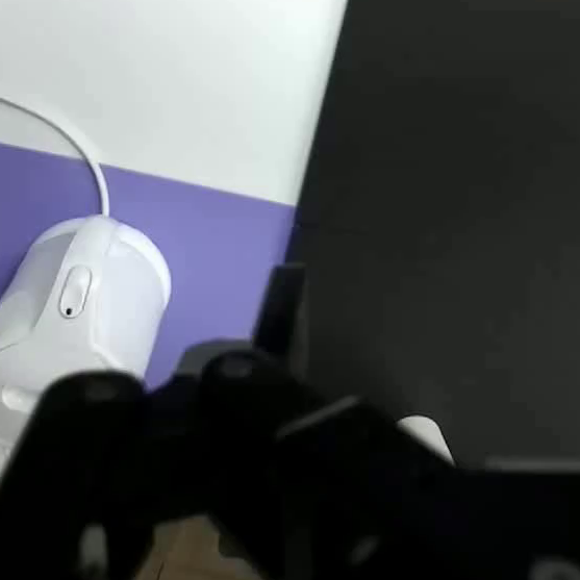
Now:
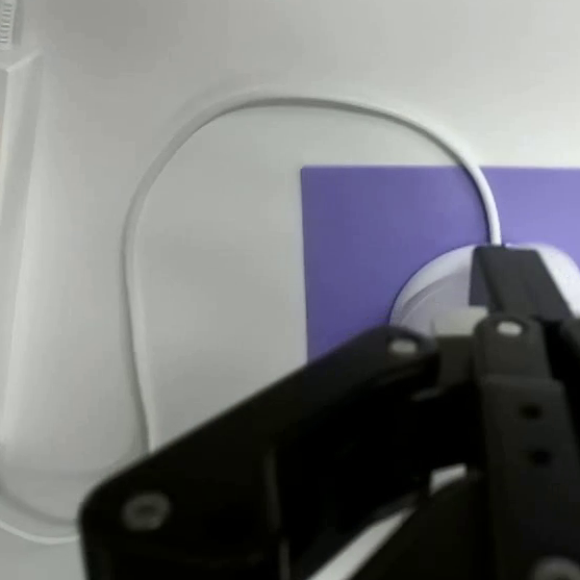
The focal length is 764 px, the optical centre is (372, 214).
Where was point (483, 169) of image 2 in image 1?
[101, 165]
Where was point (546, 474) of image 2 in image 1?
on the gripper
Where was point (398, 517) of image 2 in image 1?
on the gripper
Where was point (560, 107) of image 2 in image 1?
[157, 136]
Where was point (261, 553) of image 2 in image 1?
on the gripper
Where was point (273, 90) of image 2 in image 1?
out of view
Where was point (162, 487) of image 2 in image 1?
on the gripper
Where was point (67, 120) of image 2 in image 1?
out of view
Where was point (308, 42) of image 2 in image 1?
out of view
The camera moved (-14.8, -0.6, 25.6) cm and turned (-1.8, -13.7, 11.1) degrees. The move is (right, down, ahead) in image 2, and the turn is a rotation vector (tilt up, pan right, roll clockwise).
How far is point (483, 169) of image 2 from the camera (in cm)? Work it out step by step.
Match in image 1: (101, 165)
Lens distortion: small
With the camera's turn undone = (101, 165) rotated by (1.8, 13.7, -11.1) degrees = (286, 177)
Disparity in x = 286 − 483 = -197 px
Pixels from centre = 286 − 372 = -86 px
Depth = (focal length × move right − pixels from centre × move ahead) / disparity = (764 × (-14.8) − (-86) × 25.6) / (-197) = (-11307.2 − (-2201.6)) / (-197) = -9105.6 / (-197) = 46.2 cm
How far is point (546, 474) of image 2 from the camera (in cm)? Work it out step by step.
Match in image 1: it moves with the camera, so can't triangulate
Depth ≈ 8.6 cm
